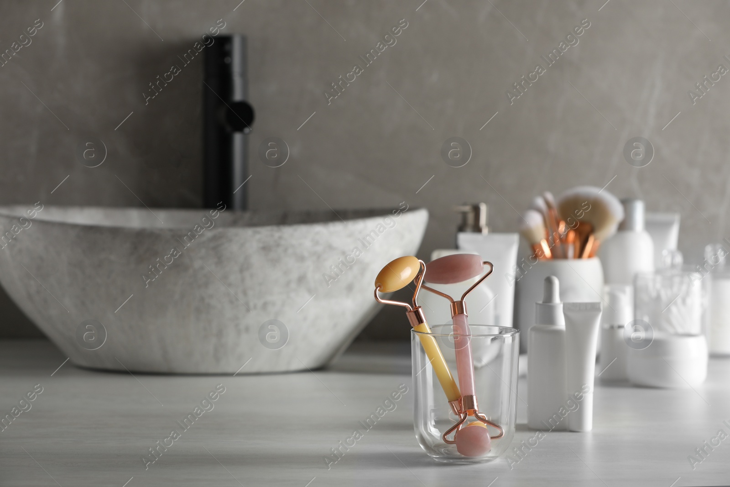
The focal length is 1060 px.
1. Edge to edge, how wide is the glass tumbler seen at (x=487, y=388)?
7.6 cm
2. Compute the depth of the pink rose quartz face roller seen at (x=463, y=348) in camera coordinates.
72.7 cm
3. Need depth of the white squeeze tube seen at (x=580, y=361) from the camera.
82.6 cm
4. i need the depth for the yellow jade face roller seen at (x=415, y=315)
73.8 cm
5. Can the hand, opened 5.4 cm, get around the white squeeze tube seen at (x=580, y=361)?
Yes
